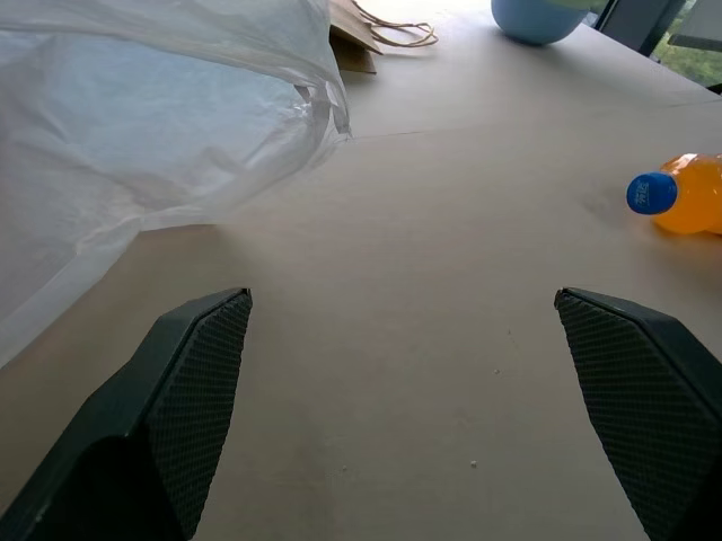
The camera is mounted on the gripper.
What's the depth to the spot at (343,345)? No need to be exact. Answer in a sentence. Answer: The camera is separated from the spot at (343,345) by 0.18m.
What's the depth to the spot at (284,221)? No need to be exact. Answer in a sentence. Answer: The camera is separated from the spot at (284,221) by 0.23m.
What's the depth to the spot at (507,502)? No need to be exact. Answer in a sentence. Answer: The camera is separated from the spot at (507,502) by 0.15m.
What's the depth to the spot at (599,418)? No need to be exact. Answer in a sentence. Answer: The camera is separated from the spot at (599,418) by 0.09m.
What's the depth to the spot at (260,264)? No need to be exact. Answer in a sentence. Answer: The camera is separated from the spot at (260,264) by 0.21m.
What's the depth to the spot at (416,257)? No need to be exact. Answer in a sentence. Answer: The camera is separated from the spot at (416,257) by 0.23m.
